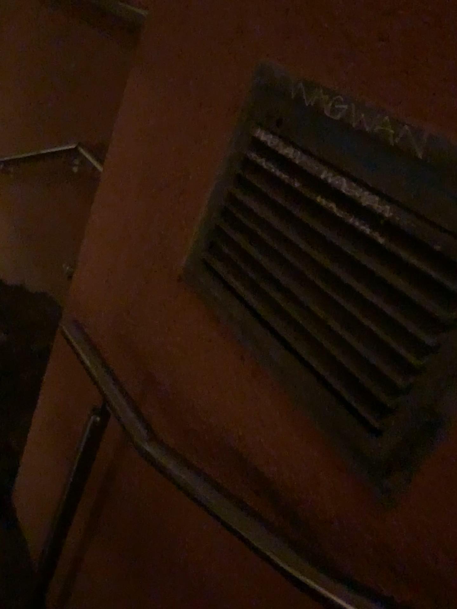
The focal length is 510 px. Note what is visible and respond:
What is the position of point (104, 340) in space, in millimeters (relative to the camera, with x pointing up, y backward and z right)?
(-96, -1158, -280)

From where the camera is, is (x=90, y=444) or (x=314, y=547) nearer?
(x=314, y=547)

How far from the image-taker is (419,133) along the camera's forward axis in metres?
0.57

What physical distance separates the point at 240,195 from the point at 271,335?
23 centimetres

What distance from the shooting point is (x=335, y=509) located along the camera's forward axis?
649 millimetres

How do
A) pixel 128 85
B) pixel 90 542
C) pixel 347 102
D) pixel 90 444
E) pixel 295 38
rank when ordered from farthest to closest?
pixel 90 542 > pixel 128 85 > pixel 90 444 > pixel 295 38 > pixel 347 102

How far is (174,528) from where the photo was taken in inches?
37.8

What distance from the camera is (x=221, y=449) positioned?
842 millimetres

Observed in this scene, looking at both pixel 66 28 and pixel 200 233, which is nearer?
pixel 200 233

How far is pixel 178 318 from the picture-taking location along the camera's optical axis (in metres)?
0.94

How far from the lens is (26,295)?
112 inches

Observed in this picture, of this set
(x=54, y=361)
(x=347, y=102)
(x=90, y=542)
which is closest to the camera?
(x=347, y=102)

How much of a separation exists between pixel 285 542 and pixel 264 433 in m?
0.17

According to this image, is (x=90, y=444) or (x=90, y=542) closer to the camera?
(x=90, y=444)

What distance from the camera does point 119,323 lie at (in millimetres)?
1132

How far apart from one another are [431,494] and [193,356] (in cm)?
46

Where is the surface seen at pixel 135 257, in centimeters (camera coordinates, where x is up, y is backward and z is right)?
(9, -106, -19)

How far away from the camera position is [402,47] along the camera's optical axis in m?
0.59

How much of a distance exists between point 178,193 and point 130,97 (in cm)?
30

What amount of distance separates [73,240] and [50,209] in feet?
1.47

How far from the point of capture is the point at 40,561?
1.16 meters

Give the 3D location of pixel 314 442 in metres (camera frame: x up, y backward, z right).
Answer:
(-0.19, -0.69, 0.12)

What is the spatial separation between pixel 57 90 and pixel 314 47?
271 centimetres
